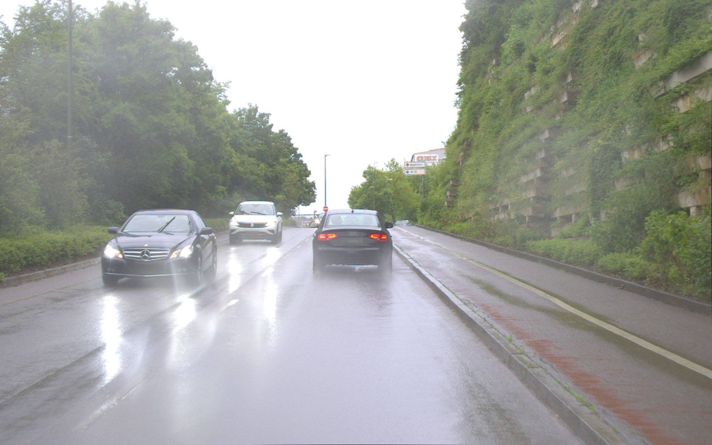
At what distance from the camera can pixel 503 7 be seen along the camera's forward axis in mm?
73790

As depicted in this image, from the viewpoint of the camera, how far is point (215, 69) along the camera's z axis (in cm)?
5173

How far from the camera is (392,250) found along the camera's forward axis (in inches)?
1058

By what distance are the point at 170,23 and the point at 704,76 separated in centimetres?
2559

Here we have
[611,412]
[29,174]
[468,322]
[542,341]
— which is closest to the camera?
[611,412]

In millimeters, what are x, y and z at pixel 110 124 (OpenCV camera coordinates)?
(-7853, -3010, 41019)

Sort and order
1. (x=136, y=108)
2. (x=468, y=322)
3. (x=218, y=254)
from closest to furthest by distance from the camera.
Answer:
1. (x=468, y=322)
2. (x=218, y=254)
3. (x=136, y=108)

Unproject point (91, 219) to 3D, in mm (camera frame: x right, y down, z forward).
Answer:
(-7668, 37, 37181)

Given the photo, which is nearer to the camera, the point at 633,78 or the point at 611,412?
the point at 611,412

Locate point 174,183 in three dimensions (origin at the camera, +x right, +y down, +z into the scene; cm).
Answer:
(-719, -138, 5111)

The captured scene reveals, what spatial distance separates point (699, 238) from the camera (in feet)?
54.1

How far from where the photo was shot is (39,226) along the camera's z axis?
29.5 metres

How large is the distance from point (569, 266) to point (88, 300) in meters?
10.6

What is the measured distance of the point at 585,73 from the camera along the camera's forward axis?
3874cm

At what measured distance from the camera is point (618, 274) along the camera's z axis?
69.6 ft

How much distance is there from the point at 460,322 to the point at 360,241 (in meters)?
10.7

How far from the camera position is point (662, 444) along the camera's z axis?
7.29 meters

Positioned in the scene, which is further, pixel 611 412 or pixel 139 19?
pixel 139 19

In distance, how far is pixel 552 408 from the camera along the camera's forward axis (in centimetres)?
927

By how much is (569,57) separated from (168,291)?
2183cm

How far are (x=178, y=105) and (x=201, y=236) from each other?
2095cm

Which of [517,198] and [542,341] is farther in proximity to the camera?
[517,198]

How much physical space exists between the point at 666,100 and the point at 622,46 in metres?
10.4
